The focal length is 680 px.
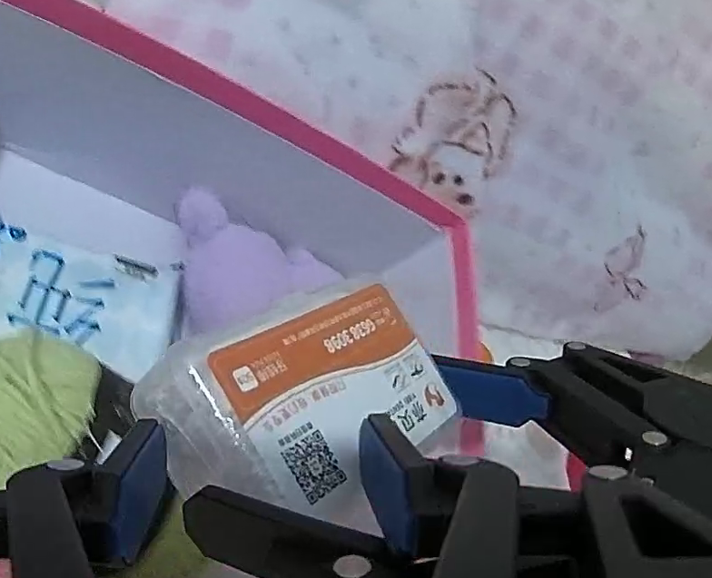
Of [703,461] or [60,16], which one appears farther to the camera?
[60,16]

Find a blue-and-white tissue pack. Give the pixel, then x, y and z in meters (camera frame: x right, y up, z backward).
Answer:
(42,296), at (-0.130, -0.003, -0.263)

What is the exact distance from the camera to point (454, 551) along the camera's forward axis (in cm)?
7.8

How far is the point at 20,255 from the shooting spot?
259 millimetres

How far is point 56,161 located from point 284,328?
0.666 ft

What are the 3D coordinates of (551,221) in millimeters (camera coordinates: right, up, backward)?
(137, 46, -459)

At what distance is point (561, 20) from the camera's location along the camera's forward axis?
37.8 cm

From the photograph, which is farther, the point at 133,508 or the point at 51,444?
the point at 51,444

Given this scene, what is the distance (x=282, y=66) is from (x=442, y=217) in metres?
0.110

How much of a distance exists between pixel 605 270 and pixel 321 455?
1.303ft

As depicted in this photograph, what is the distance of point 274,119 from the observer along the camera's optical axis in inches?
11.37

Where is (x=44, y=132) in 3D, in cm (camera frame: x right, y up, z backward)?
(-14.6, 7.5, -29.3)

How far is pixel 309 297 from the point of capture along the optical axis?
18.9 cm

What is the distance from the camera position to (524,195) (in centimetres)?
43.8

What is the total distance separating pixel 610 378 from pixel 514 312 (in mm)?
301

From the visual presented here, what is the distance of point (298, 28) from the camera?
31.7 centimetres

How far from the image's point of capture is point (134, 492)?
11.0cm

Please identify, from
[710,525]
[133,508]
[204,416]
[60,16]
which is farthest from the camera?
[60,16]
